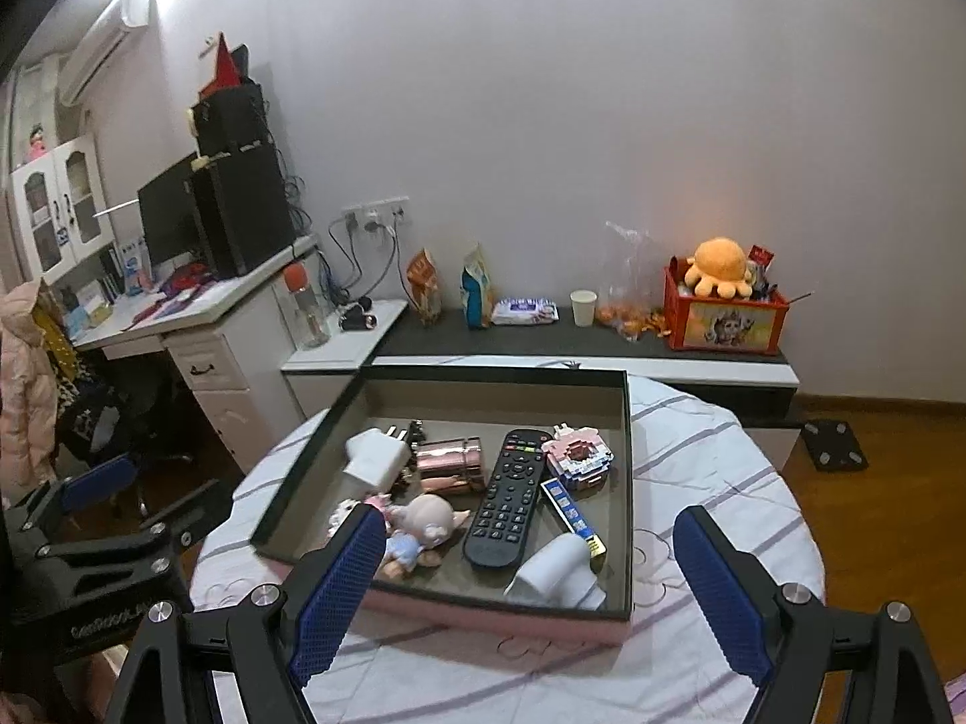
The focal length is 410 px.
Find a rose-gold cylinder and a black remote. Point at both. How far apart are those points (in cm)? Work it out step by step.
Rose-gold cylinder: at (451, 466), depth ≈ 32.5 cm
Black remote: at (495, 539), depth ≈ 29.2 cm
Offset in the image plane ≈ 6.1 cm
Depth offset = 32.5 - 29.2 = 3.3 cm
Distance = sqrt(offset in the image plane^2 + depth offset^2) = sqrt(6.1^2 + 3.3^2) = 6.9 cm
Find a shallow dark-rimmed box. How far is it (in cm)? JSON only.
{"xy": [454, 400], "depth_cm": 42.5}
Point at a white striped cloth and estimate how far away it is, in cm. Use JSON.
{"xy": [443, 720], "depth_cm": 20.3}
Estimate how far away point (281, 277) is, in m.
1.05
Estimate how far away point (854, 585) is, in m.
0.81
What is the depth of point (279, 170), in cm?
98.6
